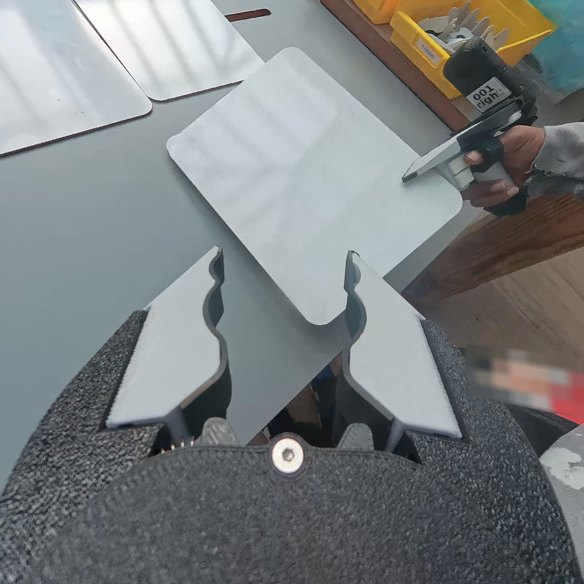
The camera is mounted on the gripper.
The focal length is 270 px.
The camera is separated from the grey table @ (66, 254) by 0.292m.
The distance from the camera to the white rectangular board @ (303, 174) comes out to 0.356m.
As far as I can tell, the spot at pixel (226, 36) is 0.475m from the camera.
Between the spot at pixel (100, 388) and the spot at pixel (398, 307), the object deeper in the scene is the spot at pixel (398, 307).
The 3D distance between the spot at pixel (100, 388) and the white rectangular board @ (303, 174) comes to 0.347m.
